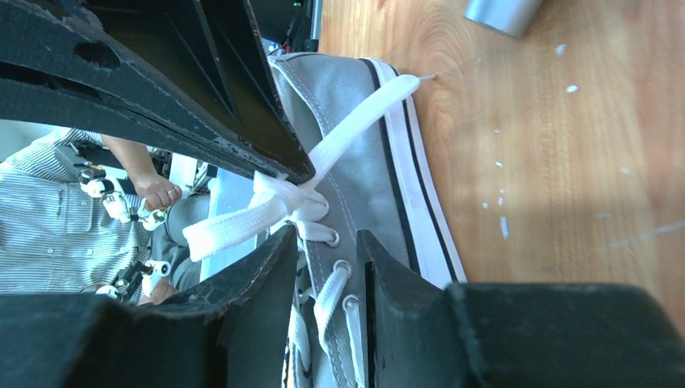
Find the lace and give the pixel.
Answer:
(243, 222)

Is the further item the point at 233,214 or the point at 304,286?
the point at 304,286

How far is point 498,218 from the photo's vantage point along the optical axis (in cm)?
14.2

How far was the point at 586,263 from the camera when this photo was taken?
111 mm

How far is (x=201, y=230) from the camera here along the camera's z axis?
0.113 m

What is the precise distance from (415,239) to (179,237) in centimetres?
99.8

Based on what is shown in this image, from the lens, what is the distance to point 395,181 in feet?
0.551

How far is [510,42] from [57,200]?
3.638 ft

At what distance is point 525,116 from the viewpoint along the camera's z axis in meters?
0.138

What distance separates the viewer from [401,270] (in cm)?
9.5

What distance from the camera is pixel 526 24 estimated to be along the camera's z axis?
13.4 centimetres

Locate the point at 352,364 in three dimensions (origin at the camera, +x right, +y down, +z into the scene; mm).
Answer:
(5, 69, 138)

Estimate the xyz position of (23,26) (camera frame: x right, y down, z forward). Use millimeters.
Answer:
(-70, -37, 77)

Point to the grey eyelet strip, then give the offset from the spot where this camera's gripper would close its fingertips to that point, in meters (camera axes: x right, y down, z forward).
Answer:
(343, 271), offset (0.008, 0.017, 0.005)

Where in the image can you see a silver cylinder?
(502, 12)

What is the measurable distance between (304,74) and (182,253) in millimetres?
950

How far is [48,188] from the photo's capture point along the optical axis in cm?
88.6

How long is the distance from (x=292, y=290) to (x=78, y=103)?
9.3 cm

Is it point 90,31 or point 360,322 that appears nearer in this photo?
point 90,31

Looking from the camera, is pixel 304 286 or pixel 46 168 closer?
pixel 304 286
